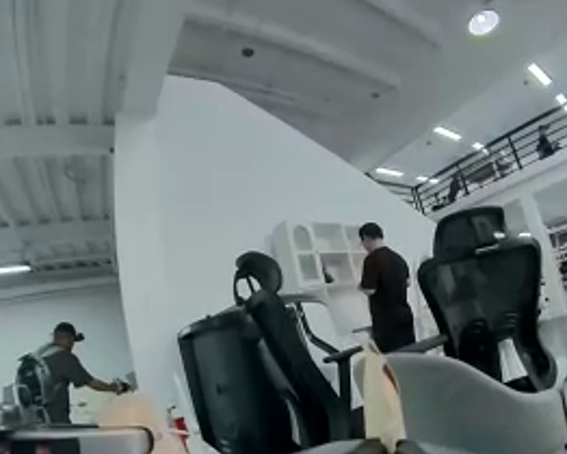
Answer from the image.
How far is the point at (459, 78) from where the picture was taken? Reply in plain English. About 5.09 m.
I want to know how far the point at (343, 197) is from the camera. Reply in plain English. About 3.57 m.
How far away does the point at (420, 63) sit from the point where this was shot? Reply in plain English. Maybe 5.68 m.
